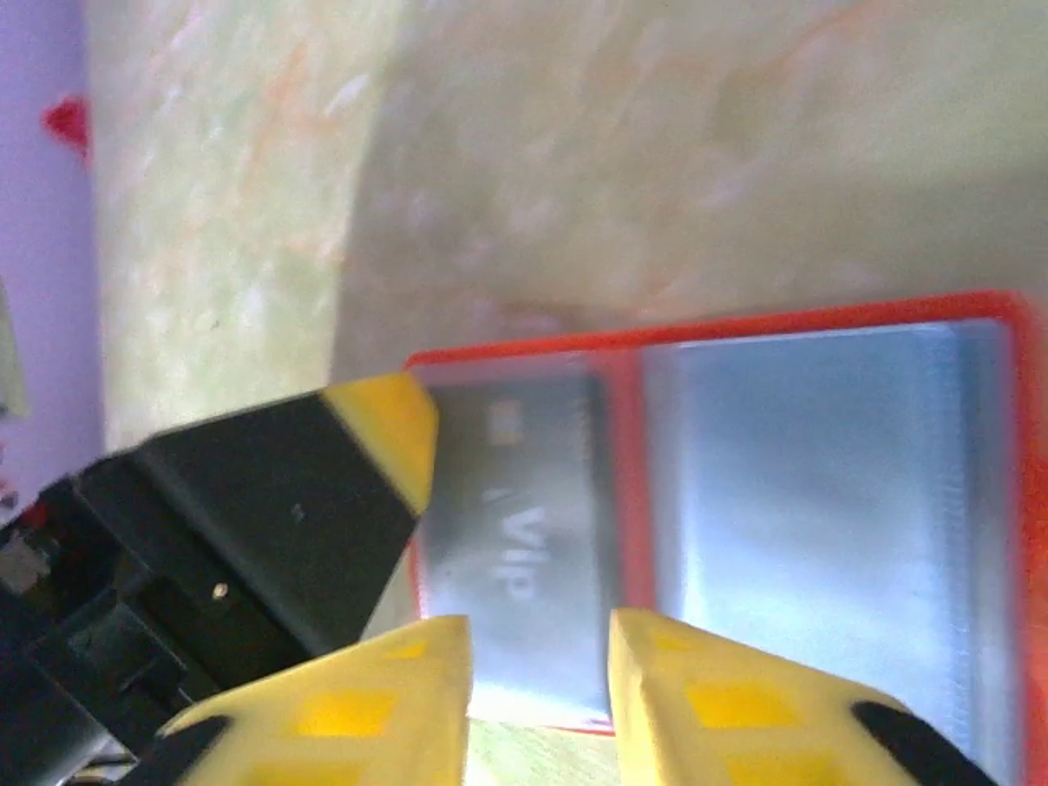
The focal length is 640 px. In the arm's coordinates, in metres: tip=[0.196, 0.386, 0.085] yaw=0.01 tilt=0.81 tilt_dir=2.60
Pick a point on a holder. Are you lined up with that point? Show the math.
Holder: pixel (966, 320)
Spot straight below the gripper: (745, 539)
Error right in the image ≈ 0.042 m
Error up in the image ≈ 0.047 m
Image right, in the arm's axes = (cos(yaw), sin(yaw)) = (cos(0.01), sin(0.01)) = (1.000, 0.010)
Image up, in the arm's axes = (-sin(yaw), cos(yaw)) = (-0.010, 1.000)
Move = error right · image right + error up · image up = 0.042 · (1.000, 0.010) + 0.047 · (-0.010, 1.000) = (0.042, 0.047) m
Goal = tip + move = (0.196, 0.386) + (0.042, 0.047) = (0.238, 0.433) m
Distance to move = √(0.042² + 0.047²) = 0.063 m
Lined up (within 0.02 m)? 0.063 ≥ 0.02, so no
